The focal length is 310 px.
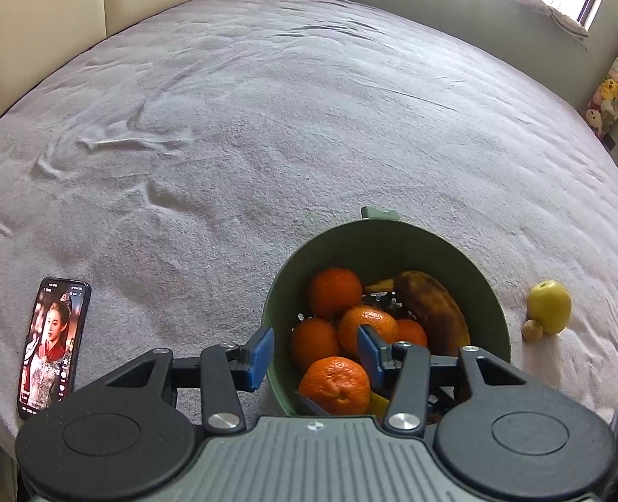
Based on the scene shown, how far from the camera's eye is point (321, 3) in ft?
3.272

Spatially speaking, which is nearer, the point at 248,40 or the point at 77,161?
the point at 77,161

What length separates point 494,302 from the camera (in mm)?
220

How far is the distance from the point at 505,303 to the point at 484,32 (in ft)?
6.840

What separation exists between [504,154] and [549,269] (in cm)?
26.2

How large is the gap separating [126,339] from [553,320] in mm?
453

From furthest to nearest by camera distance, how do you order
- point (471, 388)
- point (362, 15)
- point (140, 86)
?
point (362, 15) > point (140, 86) > point (471, 388)

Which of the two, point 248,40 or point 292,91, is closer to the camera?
point 292,91

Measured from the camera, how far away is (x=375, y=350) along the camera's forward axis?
0.359 ft

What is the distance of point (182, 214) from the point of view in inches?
12.27

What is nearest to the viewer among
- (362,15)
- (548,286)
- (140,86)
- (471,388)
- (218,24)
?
(471,388)

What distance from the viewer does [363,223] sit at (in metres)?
0.243

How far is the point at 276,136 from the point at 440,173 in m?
0.242

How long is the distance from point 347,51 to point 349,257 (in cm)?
64.0

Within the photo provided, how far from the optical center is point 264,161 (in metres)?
0.372

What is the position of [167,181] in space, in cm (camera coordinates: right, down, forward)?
(-16.9, -8.4, 33.4)

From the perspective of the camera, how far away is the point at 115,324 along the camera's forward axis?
237 mm

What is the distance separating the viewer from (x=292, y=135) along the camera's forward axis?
0.411 meters

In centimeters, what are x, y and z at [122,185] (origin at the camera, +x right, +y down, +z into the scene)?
(-23.1, -8.2, 32.3)

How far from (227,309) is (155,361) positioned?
0.181m

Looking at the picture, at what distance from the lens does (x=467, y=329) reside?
0.761ft

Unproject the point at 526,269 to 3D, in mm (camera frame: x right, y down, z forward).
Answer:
(295, 24, 340)

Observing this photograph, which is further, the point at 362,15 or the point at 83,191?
the point at 362,15
